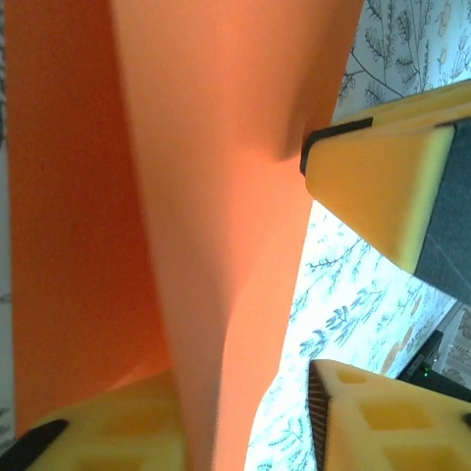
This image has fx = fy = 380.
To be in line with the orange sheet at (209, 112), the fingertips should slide 0.5 inches left.
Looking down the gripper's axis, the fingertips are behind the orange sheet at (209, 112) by 0.9 inches.
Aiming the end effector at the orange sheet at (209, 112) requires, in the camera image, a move up.
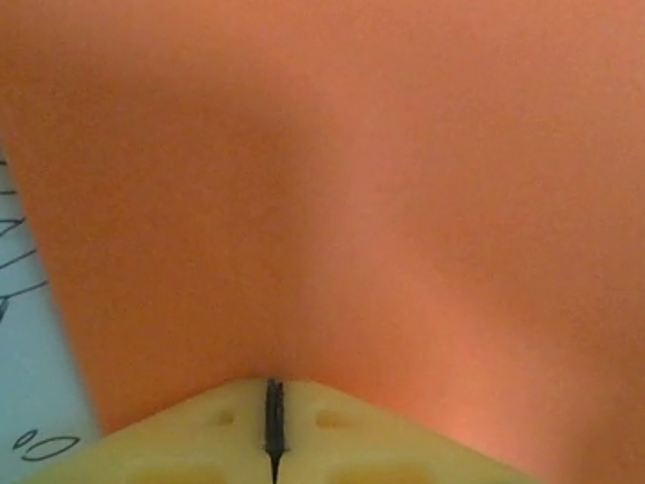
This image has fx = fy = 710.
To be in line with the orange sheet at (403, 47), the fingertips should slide 0.6 inches right.
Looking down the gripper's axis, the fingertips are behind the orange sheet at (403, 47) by 0.3 inches.
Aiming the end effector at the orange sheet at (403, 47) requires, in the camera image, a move up.
